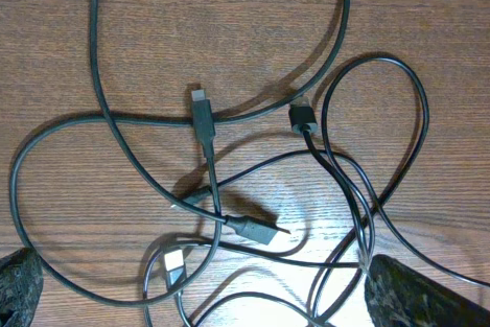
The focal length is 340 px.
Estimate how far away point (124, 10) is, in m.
0.195
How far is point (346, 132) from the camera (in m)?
0.229
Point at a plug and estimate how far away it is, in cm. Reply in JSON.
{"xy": [301, 112], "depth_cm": 20.6}
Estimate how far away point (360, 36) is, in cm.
21.6
